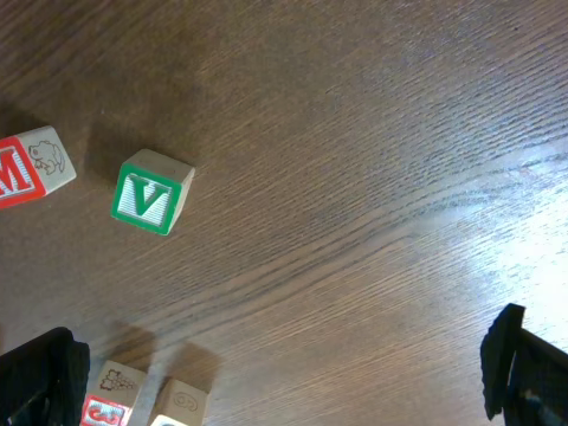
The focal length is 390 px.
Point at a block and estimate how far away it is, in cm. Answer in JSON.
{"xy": [20, 166], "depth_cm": 17.7}
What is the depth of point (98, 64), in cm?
18.9
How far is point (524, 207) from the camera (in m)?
0.211
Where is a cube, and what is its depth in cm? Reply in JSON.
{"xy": [115, 392], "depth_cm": 24.7}
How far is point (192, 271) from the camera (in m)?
0.233
